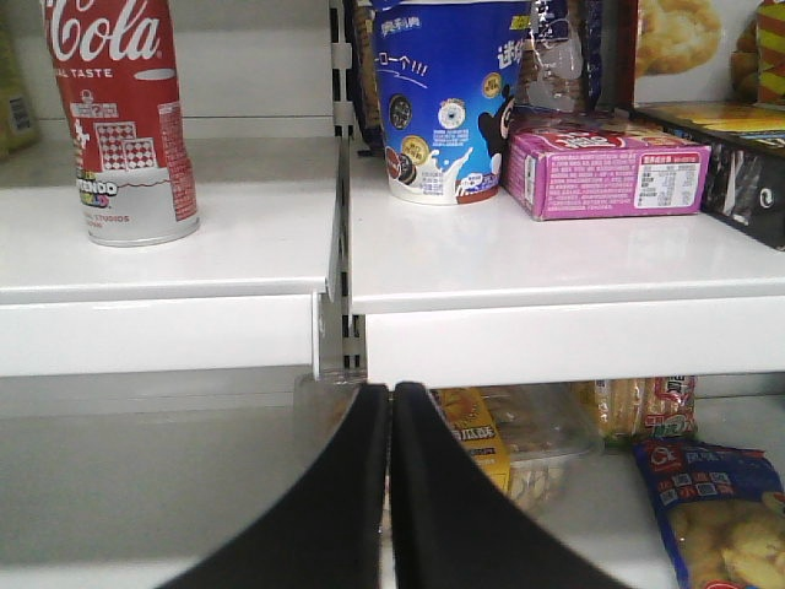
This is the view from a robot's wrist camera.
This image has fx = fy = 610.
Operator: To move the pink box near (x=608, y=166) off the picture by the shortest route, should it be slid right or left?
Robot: right
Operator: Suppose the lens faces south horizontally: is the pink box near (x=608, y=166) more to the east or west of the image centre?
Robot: west
